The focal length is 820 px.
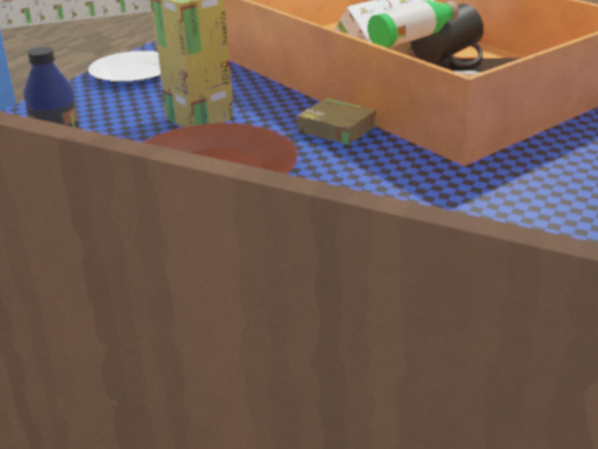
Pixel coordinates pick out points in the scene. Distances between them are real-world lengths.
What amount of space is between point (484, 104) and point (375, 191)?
7.29 inches

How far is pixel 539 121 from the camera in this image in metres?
1.125

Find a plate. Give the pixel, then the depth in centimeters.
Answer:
(126, 66), 142.0 centimeters

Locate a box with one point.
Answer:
(192, 54)

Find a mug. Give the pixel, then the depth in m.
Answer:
[453, 39], 1.314 m

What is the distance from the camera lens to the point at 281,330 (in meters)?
0.613

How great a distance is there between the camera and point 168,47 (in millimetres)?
1145

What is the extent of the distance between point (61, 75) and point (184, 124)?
21.4 centimetres

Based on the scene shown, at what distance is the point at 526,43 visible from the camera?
139.2 centimetres

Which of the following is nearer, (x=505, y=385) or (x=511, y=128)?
(x=505, y=385)

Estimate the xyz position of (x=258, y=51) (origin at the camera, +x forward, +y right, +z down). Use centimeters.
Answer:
(135.7, -6.7, -28.8)

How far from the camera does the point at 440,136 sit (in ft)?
3.520

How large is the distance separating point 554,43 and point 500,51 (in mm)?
110

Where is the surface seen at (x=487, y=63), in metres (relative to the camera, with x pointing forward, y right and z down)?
(1.352, 0.318, -0.271)

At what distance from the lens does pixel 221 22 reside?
3.724ft

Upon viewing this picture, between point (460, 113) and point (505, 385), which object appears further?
point (460, 113)

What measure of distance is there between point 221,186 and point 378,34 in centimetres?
72.3

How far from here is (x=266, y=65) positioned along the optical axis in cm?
135.2

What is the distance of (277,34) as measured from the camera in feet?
4.250
